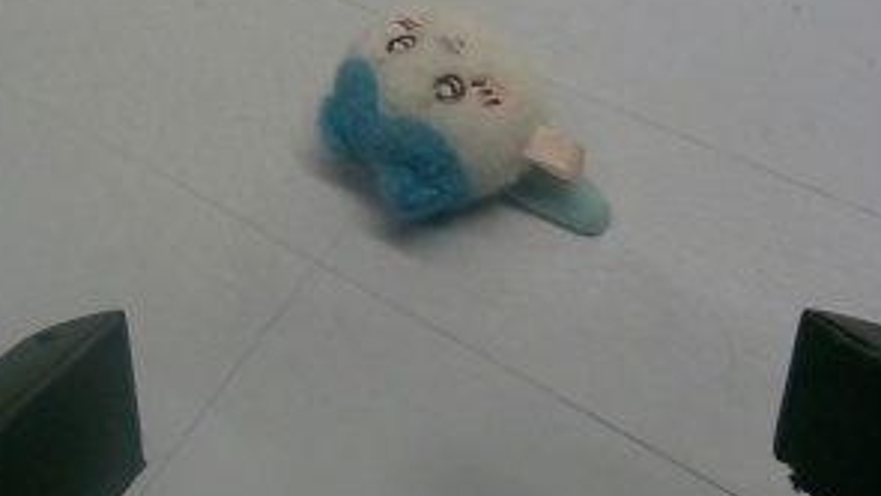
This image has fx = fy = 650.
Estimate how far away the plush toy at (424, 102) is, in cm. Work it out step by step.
True size ≈ 7.1 cm
Opposite edges: (359, 37), (539, 216)
Size in the image = sqrt((539 - 359)^2 + (216 - 37)^2) = 254 px
Distance = focal length * true size / size in the image = 650 * 7.1 / 254 = 18.2 cm
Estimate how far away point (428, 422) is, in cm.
16.3
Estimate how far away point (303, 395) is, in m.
0.169
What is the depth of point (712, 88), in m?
0.204
